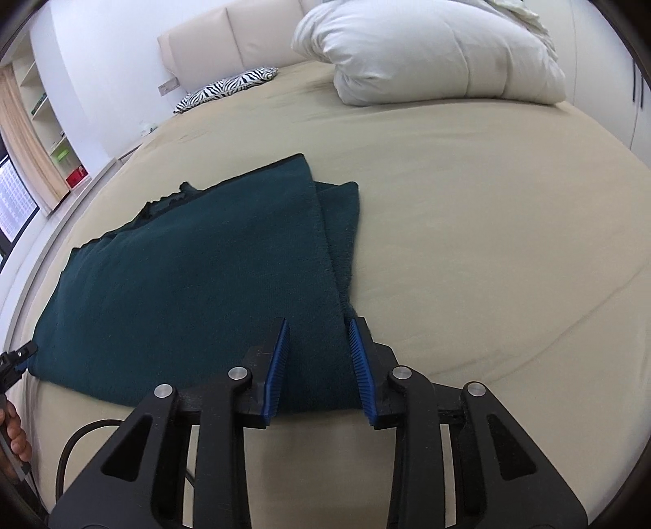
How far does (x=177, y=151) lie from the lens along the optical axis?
19.70 inches

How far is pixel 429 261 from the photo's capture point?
0.550 ft

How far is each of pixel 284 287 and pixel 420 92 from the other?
15.89 inches

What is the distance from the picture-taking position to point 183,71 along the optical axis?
1119mm

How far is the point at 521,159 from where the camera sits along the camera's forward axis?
22.1 cm

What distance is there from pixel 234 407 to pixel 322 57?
2.281ft

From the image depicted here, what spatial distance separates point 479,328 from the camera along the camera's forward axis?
128 mm

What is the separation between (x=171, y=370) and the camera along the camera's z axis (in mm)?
145

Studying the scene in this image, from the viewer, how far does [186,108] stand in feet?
3.432

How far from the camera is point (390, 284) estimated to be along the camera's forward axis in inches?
6.44

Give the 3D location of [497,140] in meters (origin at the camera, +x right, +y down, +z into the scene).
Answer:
(0.252, -0.168, 0.253)

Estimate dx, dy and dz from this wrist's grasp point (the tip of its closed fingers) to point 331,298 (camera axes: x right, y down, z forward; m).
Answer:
(0.008, -0.014, 0.022)

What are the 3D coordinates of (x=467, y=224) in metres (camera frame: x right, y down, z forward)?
(0.125, -0.030, 0.181)

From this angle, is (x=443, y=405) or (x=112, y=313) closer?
(x=443, y=405)

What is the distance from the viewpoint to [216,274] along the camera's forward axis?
18.8cm

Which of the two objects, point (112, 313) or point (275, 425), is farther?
point (112, 313)

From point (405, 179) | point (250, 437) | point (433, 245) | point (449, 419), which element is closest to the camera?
point (449, 419)

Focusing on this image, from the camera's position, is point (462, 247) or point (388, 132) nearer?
point (462, 247)

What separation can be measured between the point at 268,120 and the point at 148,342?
471 mm

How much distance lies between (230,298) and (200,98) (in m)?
1.353

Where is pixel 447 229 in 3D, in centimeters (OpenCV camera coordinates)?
(10.4, -2.5, 18.2)

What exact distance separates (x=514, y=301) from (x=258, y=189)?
25.6cm

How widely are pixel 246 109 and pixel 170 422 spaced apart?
2.474 feet

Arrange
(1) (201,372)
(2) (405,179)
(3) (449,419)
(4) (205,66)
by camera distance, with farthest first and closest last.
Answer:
(4) (205,66) → (2) (405,179) → (1) (201,372) → (3) (449,419)

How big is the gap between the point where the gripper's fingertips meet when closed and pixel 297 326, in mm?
21

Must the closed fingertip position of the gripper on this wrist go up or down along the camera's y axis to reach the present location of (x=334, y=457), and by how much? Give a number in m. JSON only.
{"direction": "down", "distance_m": 0.066}

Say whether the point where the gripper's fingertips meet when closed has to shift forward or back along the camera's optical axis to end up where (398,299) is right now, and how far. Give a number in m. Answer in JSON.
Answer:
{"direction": "forward", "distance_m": 0.026}
